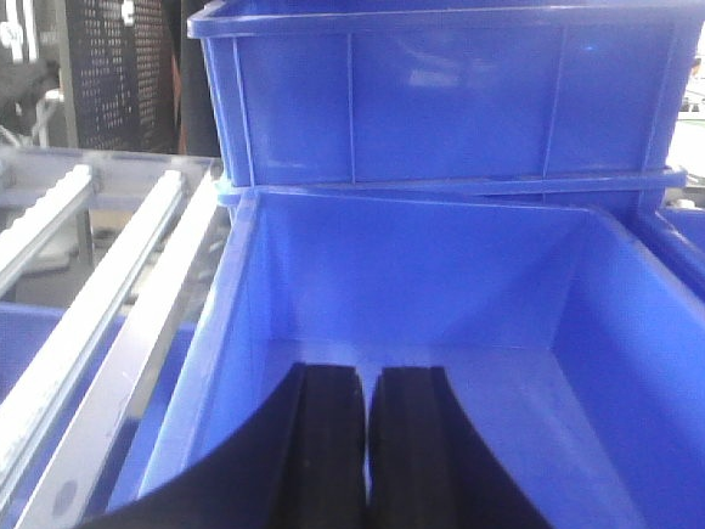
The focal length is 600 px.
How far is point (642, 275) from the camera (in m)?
0.46
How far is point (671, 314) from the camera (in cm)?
42.0
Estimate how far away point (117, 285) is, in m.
0.69
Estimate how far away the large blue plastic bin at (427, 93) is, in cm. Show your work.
Actual size ≈ 41.9 cm
Edge pixels: (212, 93), (682, 93)
Size in the image = 682 − 212 = 470 px
Distance from the camera = focal length × actual size / size in the image = 600 × 41.9 / 470 = 53.5 cm
